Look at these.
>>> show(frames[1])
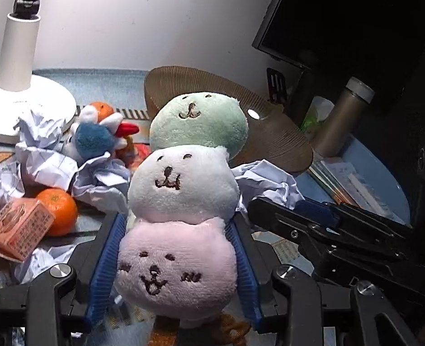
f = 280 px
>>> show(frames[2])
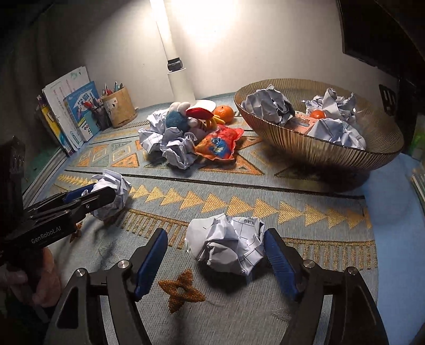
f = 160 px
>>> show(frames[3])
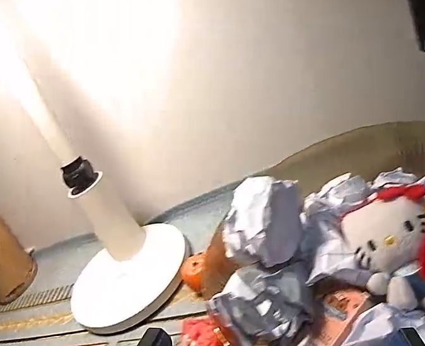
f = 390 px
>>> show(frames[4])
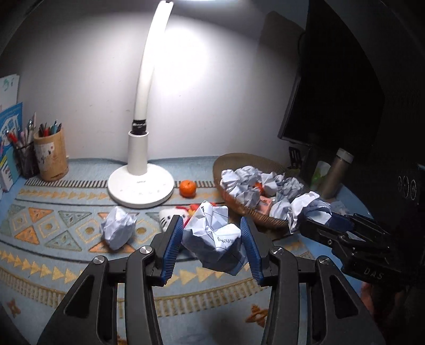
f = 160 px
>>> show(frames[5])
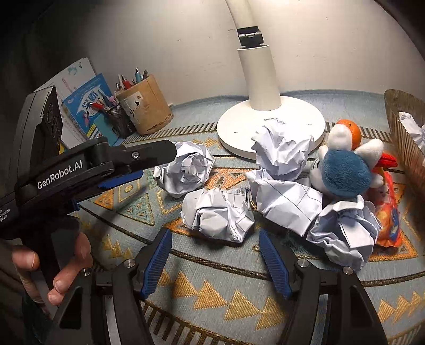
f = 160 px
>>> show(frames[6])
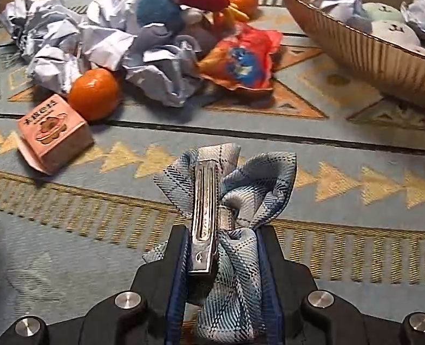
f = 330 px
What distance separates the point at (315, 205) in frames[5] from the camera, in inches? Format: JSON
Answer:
{"answer_in": 3.7}
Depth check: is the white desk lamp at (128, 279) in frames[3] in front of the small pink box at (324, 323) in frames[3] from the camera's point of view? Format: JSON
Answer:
{"answer": false}
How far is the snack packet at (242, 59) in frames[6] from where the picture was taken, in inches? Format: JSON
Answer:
{"answer_in": 8.7}
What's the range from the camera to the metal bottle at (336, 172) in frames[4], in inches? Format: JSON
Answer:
{"answer_in": 18.1}
